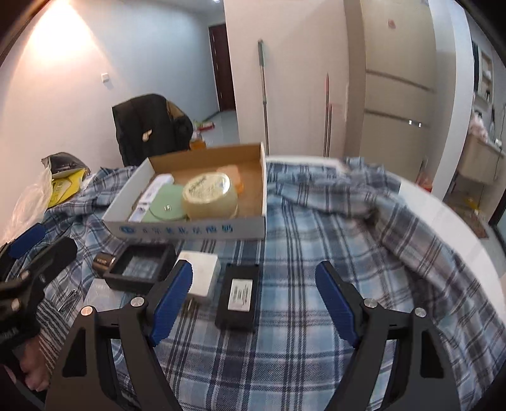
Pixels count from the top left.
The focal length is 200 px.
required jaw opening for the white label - 19 millimeters.
